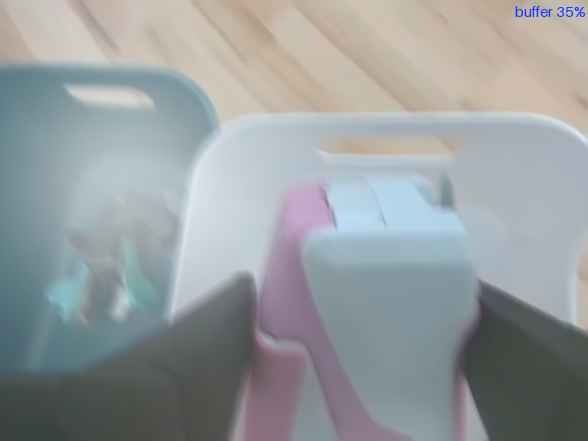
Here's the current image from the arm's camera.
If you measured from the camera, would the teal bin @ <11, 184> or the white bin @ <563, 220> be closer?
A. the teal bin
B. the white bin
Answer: B
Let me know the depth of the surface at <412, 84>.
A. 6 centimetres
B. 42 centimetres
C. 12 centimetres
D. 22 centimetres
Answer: D
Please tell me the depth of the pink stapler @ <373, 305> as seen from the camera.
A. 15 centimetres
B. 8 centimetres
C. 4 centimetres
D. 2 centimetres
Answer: B
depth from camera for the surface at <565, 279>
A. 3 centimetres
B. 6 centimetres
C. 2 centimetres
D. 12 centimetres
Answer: D
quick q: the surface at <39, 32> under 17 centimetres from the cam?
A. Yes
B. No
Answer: B
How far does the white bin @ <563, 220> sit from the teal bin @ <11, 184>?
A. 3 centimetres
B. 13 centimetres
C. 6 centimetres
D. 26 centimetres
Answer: D
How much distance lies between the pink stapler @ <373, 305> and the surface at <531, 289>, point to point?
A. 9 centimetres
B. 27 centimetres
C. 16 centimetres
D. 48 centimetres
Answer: A
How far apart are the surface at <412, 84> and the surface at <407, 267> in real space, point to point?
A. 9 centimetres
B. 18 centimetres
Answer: B
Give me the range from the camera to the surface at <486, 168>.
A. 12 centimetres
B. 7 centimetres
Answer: A
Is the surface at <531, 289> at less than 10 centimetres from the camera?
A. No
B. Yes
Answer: A
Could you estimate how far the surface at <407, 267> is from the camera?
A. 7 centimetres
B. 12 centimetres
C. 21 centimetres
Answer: A
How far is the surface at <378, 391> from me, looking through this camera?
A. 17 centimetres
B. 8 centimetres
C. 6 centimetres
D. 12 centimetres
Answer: B
